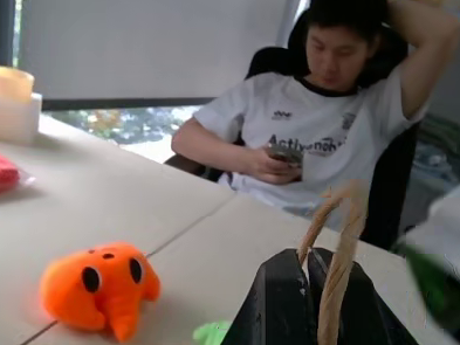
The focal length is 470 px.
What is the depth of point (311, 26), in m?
0.93
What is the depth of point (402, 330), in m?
0.07
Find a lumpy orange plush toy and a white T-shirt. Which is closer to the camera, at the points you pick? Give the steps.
Lumpy orange plush toy: at (94, 290), depth ~ 34.5 cm
White T-shirt: at (341, 132), depth ~ 102.6 cm
Compare the depths: 34.5 < 102.6
Closer to the camera: lumpy orange plush toy
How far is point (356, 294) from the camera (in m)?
0.07
